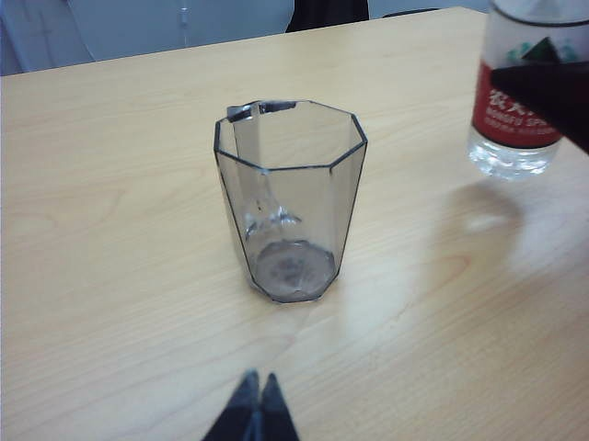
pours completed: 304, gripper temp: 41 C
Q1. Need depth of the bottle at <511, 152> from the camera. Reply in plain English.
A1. In this image, the depth of the bottle at <511, 152> is roughly 29.8 cm.

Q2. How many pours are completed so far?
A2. 304 pours

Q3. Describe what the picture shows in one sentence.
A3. A clear, greyish faceted cup stands on a light wood table, with a red-labelled bottle held by a dark gripper at the right and a dark pointed tip at the bottom edge.

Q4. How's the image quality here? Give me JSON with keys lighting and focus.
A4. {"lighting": "bright enough to see clearly", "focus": "cup fairly sharp, items at the right edge a bit blurry"}

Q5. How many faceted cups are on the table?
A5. There is one faceted cup on the table.

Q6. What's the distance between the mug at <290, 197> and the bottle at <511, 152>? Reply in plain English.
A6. The segment joining the mug at <290, 197> and the bottle at <511, 152> has a length of 18.5 cm.

